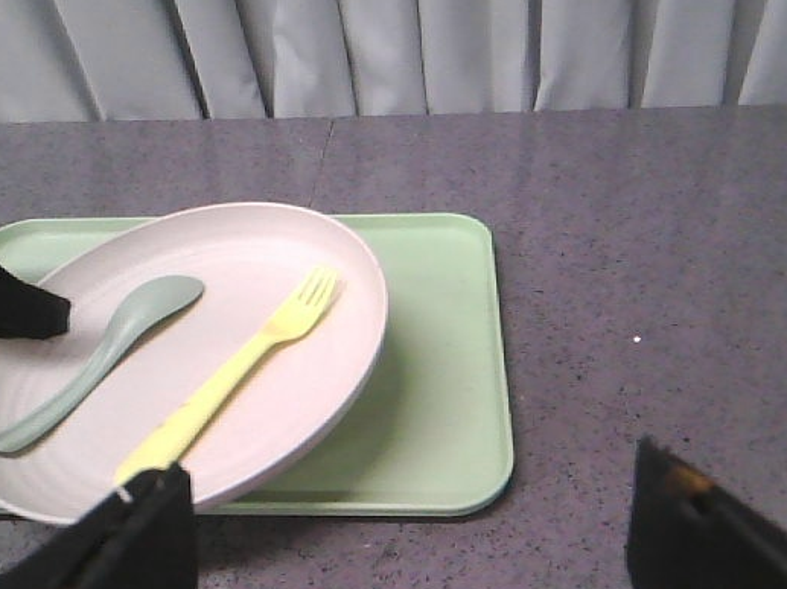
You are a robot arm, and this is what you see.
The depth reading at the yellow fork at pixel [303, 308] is 45.9 centimetres.
